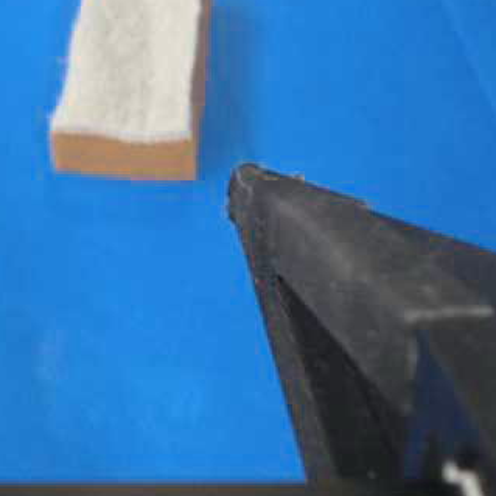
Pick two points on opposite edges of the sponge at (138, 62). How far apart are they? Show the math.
Actual size ≈ 5.5 cm
Edges: (69, 57), (204, 67)
Apparent size = √((204 − 69)² + (67 − 57)²) = 135 px
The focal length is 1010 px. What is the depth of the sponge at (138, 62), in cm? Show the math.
Depth = focal length × actual size / apparent size = 1010 × 5.5 / 135 = 41.1 cm
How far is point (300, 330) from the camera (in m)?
0.130
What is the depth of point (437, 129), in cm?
40.8
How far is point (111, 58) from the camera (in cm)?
41.1
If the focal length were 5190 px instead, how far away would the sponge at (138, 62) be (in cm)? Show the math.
Depth = focal length × actual size / apparent size = 5190 × 5.5 / 135 = 211.4 cm
